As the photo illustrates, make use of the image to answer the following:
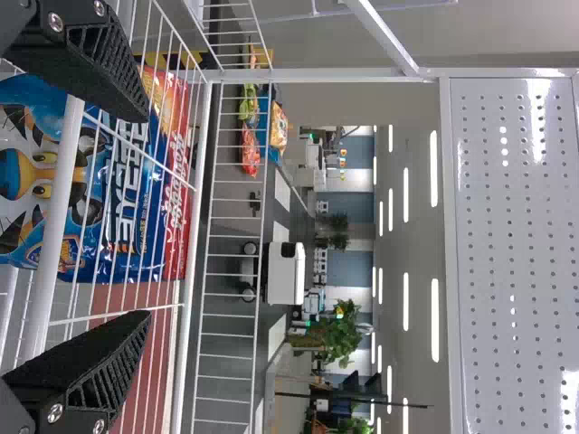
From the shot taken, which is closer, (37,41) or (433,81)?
(37,41)

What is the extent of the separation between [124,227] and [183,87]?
20.6 cm

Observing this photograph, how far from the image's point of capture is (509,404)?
1.358 feet

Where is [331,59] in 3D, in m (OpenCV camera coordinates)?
(0.176, -0.723, 1.645)

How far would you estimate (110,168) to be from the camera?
0.40m

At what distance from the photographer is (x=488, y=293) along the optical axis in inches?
17.22

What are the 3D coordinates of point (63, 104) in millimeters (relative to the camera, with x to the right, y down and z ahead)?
(-260, -126, 400)

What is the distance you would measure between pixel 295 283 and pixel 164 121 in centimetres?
352.6

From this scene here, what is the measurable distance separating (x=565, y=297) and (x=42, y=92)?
662 millimetres

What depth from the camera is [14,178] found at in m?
0.38

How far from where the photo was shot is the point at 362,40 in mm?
1588

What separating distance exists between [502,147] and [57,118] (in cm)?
54.7

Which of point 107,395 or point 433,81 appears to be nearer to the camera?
point 107,395

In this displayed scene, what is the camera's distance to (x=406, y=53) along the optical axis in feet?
1.55

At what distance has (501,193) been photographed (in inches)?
18.00

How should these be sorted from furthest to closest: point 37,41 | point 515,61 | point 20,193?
point 515,61
point 20,193
point 37,41

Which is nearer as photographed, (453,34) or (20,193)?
(20,193)

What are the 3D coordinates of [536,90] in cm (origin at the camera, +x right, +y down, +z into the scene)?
(33.2, -17.0, 48.2)

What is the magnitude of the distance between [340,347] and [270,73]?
6.95 m

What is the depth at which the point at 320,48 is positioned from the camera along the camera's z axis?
5.368 ft

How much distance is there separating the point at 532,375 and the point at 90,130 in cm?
58.8

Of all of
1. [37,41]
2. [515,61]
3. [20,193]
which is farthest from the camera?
[515,61]

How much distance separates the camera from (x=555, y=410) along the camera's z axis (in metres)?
0.41
